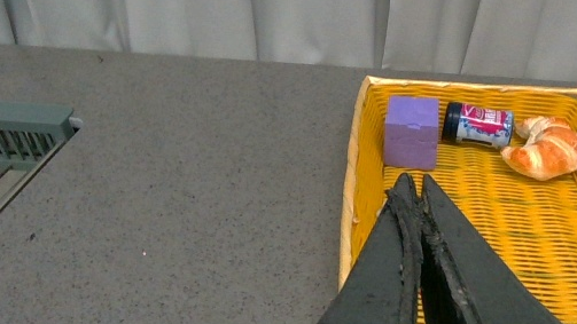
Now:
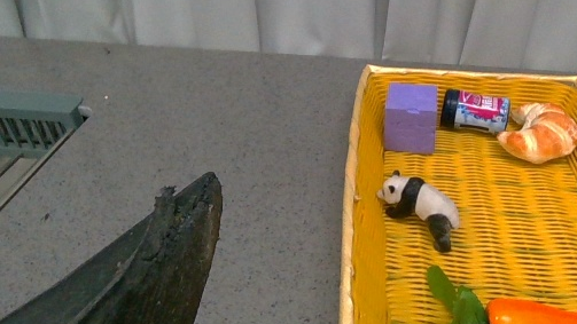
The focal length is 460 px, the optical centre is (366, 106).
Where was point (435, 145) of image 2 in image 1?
[436, 161]
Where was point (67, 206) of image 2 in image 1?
[54, 225]
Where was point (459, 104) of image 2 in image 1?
[461, 118]
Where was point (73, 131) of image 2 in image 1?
[63, 143]
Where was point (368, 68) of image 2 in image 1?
[368, 79]
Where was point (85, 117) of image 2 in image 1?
[76, 129]
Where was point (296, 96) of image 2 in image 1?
[293, 107]
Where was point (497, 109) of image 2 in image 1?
[500, 123]
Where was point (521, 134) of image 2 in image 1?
[525, 150]
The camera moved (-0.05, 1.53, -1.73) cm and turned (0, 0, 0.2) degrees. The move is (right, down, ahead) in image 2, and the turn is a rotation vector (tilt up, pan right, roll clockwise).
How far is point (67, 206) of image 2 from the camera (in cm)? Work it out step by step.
In image 1: (54, 225)
Lens distortion: small
Corrected for the turn = (54, 225) rotated by (0, 0, -0.2) degrees = (54, 226)
Shift in y = 226 - 206 = 20 px
Pixels from centre = 226 - 106 = 120 px
Depth = (focal length * move down - pixels from centre * move ahead) / shift = (460 * 1.53 - 120 * (-1.73)) / 20 = (703.8 - (-207.6)) / 20 = 911.4 / 20 = 45.6 cm
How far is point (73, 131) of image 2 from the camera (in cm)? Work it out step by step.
In image 1: (63, 143)
Lens distortion: small
Corrected for the turn = (63, 143) rotated by (0, 0, -0.2) degrees = (63, 144)
Shift in y = 144 - 131 = 13 px
Pixels from centre = 144 - 106 = 38 px
Depth = (focal length * move down - pixels from centre * move ahead) / shift = (460 * 1.53 - 38 * (-1.73)) / 13 = (703.8 - (-65.74)) / 13 = 769.54 / 13 = 59.2 cm
